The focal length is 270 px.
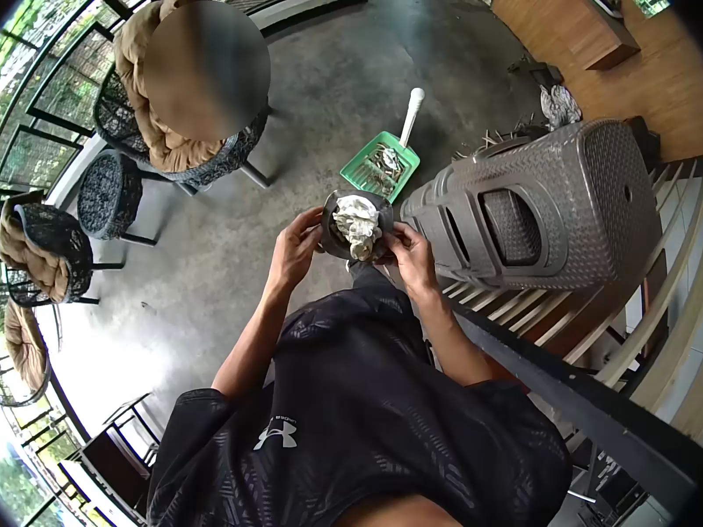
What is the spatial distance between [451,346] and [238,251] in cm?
125.0

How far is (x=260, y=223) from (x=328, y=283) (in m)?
0.454

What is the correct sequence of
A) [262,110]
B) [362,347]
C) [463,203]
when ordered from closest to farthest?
1. [362,347]
2. [463,203]
3. [262,110]

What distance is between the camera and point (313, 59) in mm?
1321

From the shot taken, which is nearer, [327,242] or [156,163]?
[327,242]

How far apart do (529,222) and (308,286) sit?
1.105 metres

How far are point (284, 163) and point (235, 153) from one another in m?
0.451

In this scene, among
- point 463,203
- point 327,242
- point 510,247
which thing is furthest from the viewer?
point 463,203

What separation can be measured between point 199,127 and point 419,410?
1085 millimetres

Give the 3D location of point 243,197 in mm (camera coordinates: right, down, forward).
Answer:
(-622, -385, 1449)

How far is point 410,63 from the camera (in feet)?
4.162

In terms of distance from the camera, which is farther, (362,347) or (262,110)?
(262,110)

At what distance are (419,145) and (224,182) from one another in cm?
106.3

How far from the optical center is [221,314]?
1.366m

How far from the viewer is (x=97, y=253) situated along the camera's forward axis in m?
1.286

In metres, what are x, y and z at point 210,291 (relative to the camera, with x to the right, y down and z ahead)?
(-0.787, 0.154, 1.369)

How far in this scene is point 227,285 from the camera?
135.8 cm

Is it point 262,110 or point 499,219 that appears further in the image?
point 262,110

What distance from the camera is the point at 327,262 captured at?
134.6 cm

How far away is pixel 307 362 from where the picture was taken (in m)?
0.311

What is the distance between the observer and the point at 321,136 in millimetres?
1340

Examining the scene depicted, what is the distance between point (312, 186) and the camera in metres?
1.336

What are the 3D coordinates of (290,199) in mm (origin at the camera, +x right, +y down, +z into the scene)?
(-307, -324, 1328)
